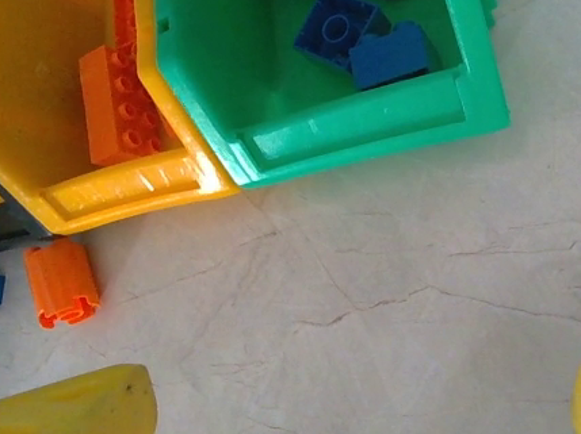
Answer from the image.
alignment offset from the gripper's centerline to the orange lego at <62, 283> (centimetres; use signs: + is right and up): (-16.2, -10.2)
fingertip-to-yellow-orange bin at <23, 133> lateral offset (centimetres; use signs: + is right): -17.0
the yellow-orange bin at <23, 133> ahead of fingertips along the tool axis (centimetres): 18.5
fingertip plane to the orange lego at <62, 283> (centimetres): 17.0
